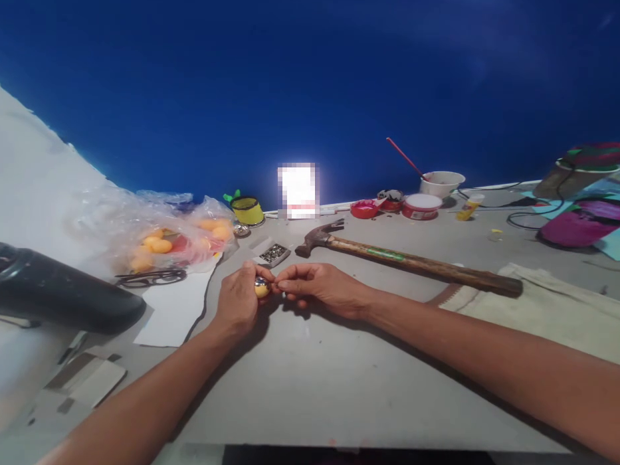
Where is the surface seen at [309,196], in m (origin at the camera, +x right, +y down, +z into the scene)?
(-0.003, -0.112, 0.490)

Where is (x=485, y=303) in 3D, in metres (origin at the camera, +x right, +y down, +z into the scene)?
(0.234, 0.127, 0.322)

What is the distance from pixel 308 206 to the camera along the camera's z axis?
0.490 metres

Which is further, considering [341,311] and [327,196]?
[327,196]

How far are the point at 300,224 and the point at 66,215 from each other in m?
0.446

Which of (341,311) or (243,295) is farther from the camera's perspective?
(341,311)

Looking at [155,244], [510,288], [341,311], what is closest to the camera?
[341,311]

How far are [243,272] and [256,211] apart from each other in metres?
0.247

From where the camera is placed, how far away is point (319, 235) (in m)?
0.432

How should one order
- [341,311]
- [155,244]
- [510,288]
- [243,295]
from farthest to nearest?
[155,244], [510,288], [341,311], [243,295]

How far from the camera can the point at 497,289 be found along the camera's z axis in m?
0.327

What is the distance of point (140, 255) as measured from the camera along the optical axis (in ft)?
1.313

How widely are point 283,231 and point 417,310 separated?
314 millimetres

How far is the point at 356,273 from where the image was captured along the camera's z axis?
1.243 ft

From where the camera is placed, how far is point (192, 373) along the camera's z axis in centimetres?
22.4

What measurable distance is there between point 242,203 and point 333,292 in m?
0.346

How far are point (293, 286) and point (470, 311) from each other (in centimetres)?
23.8

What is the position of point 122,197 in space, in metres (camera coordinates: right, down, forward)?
(-0.375, -0.093, 0.370)

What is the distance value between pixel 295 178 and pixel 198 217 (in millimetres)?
248

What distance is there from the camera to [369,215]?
1.649ft

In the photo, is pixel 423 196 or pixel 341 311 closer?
pixel 341 311

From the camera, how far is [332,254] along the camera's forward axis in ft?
1.351

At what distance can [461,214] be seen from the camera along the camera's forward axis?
0.464 meters
